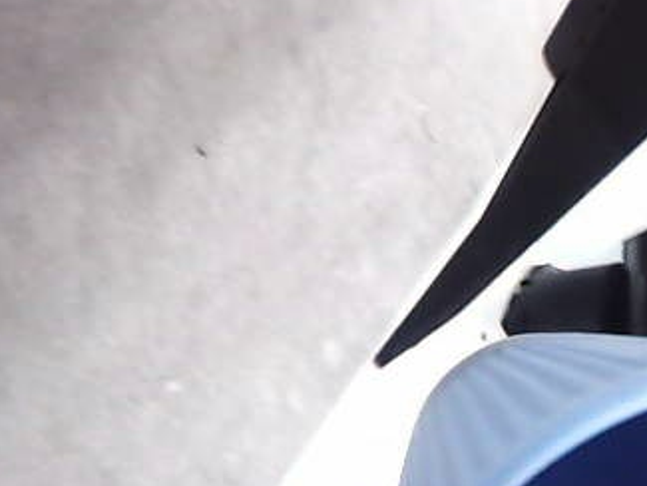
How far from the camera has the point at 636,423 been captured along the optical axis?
170 millimetres

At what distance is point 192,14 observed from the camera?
381mm

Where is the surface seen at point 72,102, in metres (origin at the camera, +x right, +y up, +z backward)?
(-0.089, 0.050, -0.338)

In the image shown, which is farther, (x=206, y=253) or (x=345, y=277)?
(x=345, y=277)

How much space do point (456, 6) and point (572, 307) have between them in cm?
17.8

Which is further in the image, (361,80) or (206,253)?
(361,80)

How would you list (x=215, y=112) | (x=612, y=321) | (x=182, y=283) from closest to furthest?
(x=182, y=283) → (x=215, y=112) → (x=612, y=321)

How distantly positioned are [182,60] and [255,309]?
104 millimetres

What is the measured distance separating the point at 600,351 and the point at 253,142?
297 mm

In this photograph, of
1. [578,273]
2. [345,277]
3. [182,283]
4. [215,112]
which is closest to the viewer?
[182,283]

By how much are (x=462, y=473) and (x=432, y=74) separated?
1.369 feet

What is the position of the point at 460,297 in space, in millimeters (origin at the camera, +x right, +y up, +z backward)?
(33, -13, -215)

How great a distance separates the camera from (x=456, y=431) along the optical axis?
111mm

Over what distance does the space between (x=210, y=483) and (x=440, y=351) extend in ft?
0.507

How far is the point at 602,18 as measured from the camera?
18.3 cm

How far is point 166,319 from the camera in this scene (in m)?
0.351

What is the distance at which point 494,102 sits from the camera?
523 mm

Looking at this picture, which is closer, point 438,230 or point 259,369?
point 259,369

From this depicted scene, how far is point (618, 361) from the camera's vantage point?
0.309 feet

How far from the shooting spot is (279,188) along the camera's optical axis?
15.77 inches

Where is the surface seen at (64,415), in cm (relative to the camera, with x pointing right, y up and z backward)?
(-8.9, -6.0, -31.7)

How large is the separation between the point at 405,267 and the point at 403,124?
74 mm

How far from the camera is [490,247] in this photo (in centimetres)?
20.4
